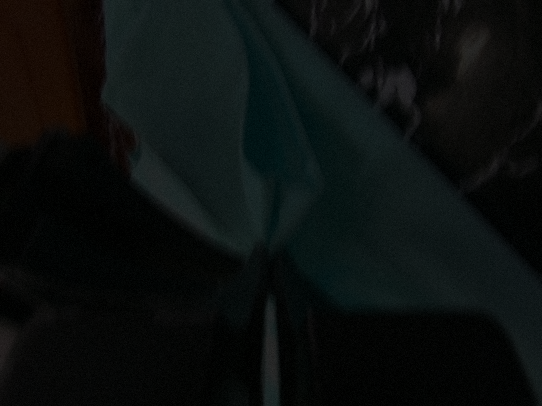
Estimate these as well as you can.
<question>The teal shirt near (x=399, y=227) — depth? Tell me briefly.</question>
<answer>About 4.9 inches.</answer>
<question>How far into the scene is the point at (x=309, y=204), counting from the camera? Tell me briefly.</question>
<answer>5.4 inches, roughly.</answer>
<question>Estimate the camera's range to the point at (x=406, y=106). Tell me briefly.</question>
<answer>Close to 4.6 inches.</answer>
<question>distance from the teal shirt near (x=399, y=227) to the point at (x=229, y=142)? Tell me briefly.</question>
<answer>About 3.6 inches, straight-line.</answer>
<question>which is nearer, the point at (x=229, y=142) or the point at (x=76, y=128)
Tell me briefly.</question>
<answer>That's the point at (x=229, y=142).</answer>
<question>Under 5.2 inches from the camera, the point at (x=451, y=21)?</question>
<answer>Yes.</answer>
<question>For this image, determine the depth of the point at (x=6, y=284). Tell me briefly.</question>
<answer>That's 4.4 inches.</answer>
